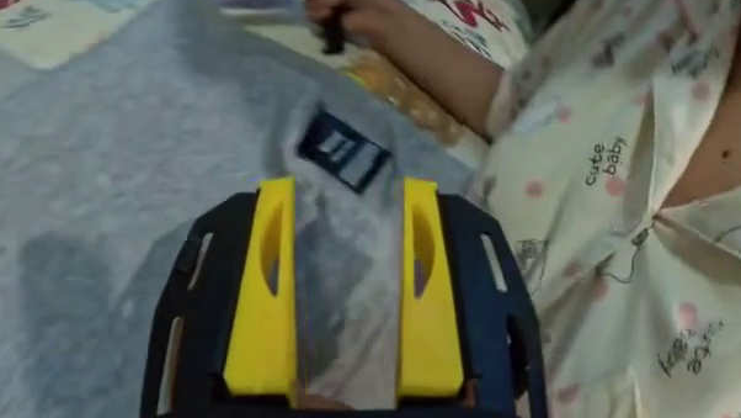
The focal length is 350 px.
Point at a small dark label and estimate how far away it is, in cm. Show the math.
Position in the image: (330, 143)
Opposite edges: (308, 130), (375, 173)
Span in pixels = sqrt((375 - 308)**2 + (173 - 130)**2) = 80 px
Real span ~ 8.6 cm
Distance = focal length * real span / span in pixels = 350 * 8.6 / 80 = 37.6 cm
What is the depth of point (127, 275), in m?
0.238
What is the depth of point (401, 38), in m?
0.451
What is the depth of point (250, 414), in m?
0.050
